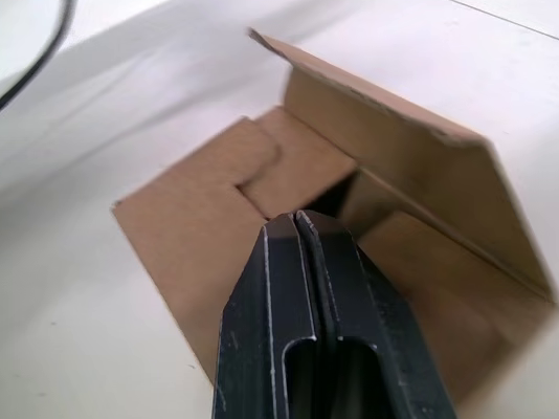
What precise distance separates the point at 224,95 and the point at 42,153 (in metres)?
0.12

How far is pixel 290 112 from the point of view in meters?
0.14

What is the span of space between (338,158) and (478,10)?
0.22 meters

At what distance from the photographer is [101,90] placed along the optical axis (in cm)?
28.9

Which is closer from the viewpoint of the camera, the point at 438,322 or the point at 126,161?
the point at 438,322

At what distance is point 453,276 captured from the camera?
0.09m

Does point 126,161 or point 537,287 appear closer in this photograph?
point 537,287

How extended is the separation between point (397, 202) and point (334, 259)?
0.04 metres

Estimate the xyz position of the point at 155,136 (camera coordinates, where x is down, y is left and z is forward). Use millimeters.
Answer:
(-43, 73, 242)

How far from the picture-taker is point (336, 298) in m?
0.06

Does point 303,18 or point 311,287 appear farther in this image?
point 303,18

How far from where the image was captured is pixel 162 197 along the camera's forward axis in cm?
12.3

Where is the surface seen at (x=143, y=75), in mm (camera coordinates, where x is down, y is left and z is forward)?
(-95, 97, 291)

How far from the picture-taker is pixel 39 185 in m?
0.23

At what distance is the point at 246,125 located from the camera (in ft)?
0.45

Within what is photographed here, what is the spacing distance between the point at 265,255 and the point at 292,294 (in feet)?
0.04

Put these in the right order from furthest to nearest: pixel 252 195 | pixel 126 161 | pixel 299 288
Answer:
pixel 126 161
pixel 252 195
pixel 299 288

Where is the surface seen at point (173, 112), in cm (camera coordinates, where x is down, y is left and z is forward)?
(-6.0, 6.6, 25.4)

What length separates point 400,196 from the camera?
106mm

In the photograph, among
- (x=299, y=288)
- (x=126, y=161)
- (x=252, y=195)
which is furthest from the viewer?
(x=126, y=161)

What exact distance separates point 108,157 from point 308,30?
0.16 m

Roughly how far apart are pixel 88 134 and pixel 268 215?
19.4 centimetres

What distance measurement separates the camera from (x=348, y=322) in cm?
6.1
